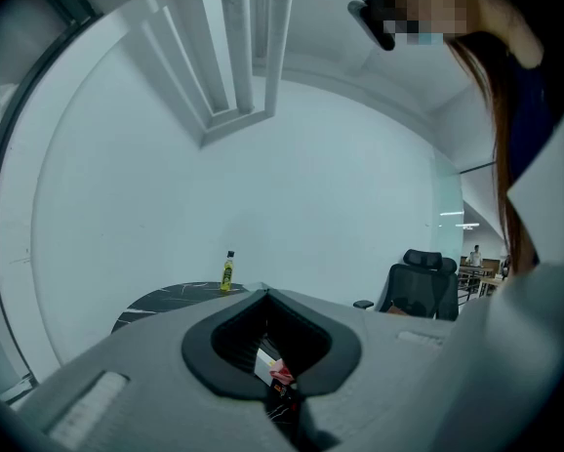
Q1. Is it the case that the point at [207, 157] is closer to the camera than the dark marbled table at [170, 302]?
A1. no

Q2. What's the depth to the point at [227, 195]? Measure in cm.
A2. 103.1 centimeters

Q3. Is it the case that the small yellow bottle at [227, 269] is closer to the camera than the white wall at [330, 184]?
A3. yes

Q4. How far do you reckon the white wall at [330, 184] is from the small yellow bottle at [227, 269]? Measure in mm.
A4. 958 millimeters

